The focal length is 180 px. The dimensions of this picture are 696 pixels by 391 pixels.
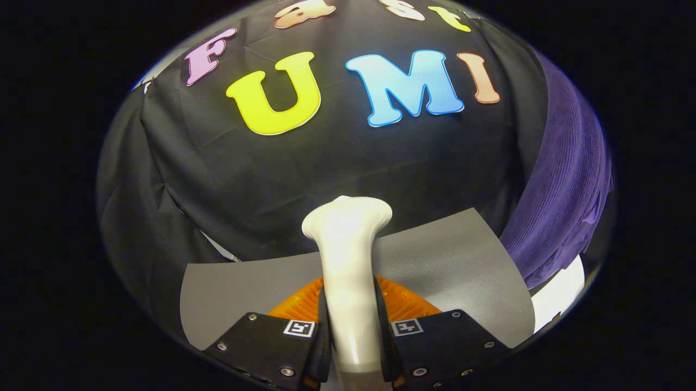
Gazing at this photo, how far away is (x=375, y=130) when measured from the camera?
527 mm

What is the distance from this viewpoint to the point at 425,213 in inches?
28.72

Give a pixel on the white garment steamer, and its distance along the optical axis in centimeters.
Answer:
[348, 255], 12.5 centimeters

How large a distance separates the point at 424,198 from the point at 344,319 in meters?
0.678

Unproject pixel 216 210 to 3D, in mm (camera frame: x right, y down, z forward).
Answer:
(-556, 36, 572)

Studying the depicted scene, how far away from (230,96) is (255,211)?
521 mm

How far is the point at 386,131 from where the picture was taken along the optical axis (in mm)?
527

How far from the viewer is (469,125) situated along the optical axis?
49.3 centimetres

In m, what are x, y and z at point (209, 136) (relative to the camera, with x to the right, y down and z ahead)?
(-0.501, -0.268, 0.427)

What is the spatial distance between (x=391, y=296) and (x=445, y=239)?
11.2 cm

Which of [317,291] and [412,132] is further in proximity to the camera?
[412,132]

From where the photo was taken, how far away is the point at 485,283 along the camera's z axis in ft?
0.389

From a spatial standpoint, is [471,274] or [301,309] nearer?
[301,309]

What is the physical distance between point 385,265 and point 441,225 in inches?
3.45

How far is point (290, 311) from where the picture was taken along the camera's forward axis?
0.079 m

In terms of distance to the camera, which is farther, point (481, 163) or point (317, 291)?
point (481, 163)

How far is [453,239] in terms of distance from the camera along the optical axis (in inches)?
6.81

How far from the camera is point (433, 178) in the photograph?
24.75 inches
